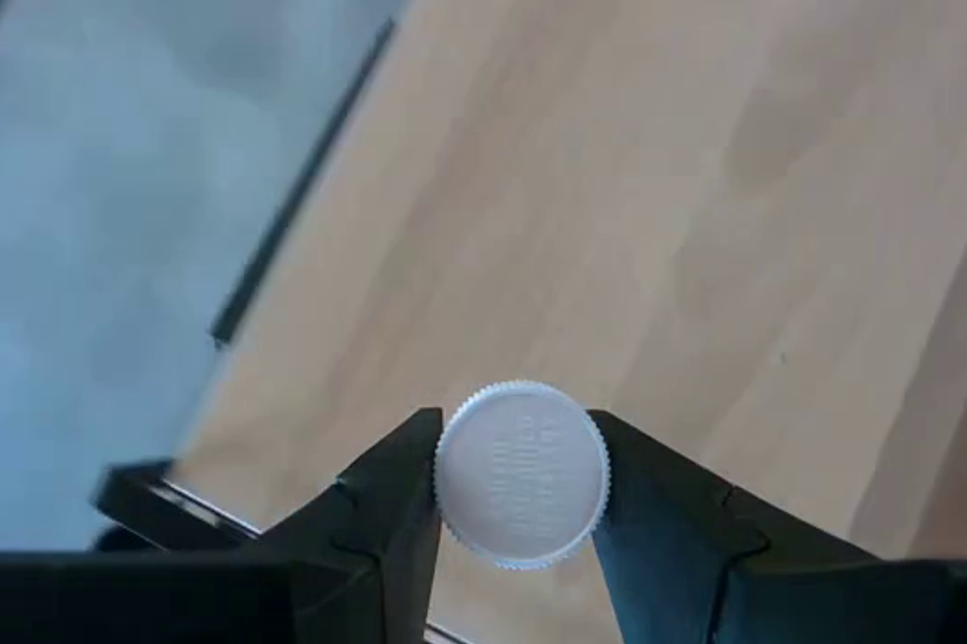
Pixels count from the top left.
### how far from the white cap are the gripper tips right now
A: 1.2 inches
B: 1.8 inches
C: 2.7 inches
A

